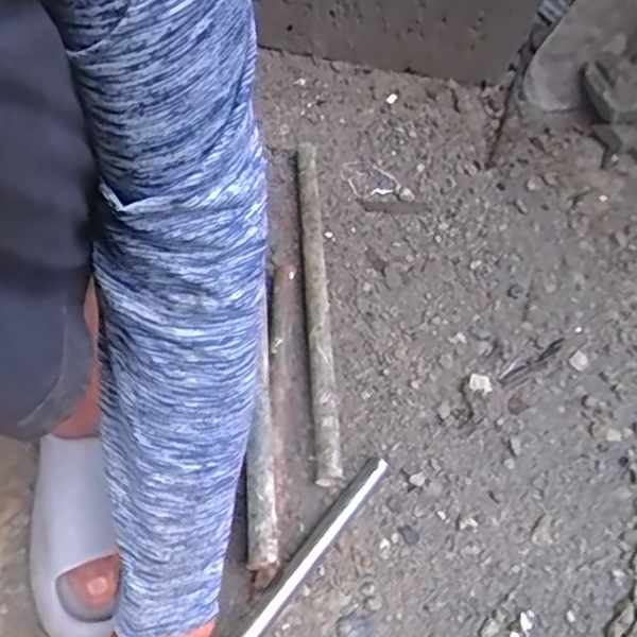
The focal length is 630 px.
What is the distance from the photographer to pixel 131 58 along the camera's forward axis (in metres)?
0.222

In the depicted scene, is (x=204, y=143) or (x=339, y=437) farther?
(x=339, y=437)

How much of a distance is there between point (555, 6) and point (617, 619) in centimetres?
73.0

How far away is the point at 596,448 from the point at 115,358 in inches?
17.56

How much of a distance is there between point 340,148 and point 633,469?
46.7 centimetres

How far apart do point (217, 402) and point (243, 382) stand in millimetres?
18

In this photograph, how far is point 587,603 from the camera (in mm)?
504

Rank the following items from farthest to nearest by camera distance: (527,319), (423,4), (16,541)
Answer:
(423,4), (527,319), (16,541)

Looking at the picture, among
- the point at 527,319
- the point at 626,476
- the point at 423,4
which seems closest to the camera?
the point at 626,476

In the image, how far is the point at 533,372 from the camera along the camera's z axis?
618 mm

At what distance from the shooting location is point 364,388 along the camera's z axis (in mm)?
598

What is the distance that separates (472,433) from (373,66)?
489mm

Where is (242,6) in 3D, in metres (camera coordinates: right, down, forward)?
(-0.030, -0.124, 0.250)

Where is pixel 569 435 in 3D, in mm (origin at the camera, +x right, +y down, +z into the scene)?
(234, 109, 584)

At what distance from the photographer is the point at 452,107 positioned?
78.6cm

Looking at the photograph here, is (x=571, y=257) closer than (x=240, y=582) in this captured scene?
No

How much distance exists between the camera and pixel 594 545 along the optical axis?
53.1 cm

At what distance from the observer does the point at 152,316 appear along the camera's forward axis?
0.994 feet

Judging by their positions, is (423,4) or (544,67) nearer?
(423,4)

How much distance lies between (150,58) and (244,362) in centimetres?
15.5

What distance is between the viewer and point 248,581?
1.643 ft

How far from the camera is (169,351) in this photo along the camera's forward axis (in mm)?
307

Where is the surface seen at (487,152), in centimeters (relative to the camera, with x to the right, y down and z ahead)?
(20.2, -19.8, 74.7)
